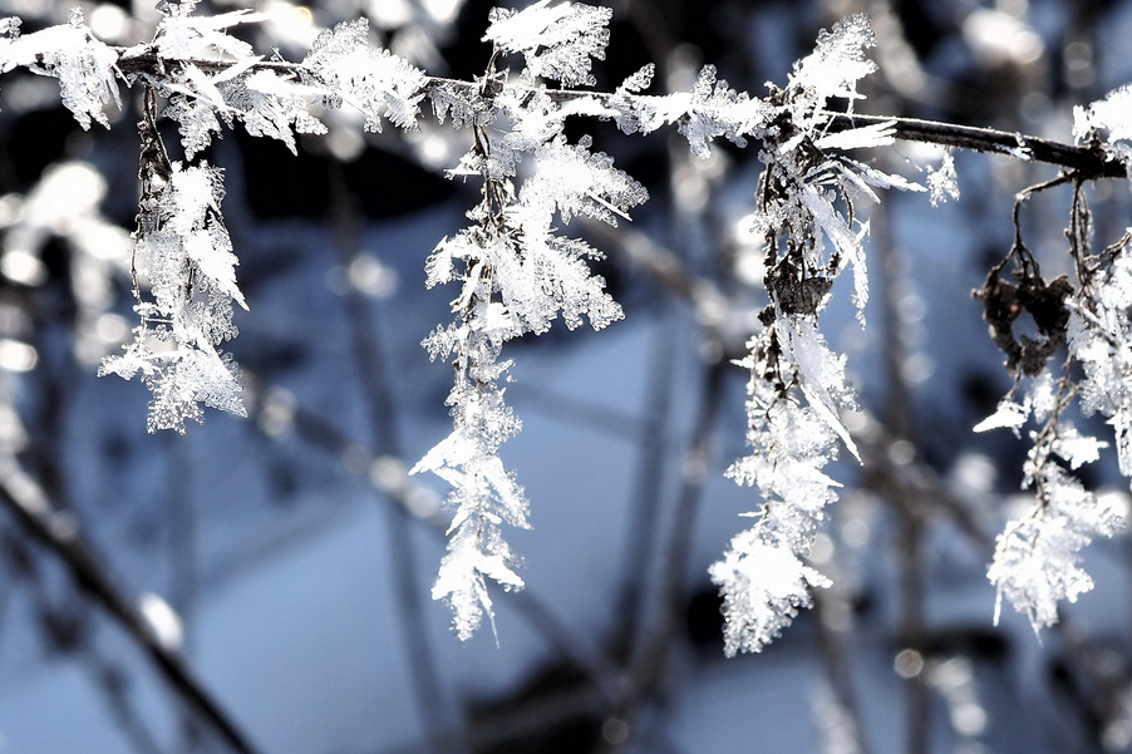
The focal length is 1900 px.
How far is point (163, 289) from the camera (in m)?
0.181
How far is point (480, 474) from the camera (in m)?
0.188
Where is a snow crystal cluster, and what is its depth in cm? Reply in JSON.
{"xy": [532, 252], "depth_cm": 18.3}
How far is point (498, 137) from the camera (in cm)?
17.9
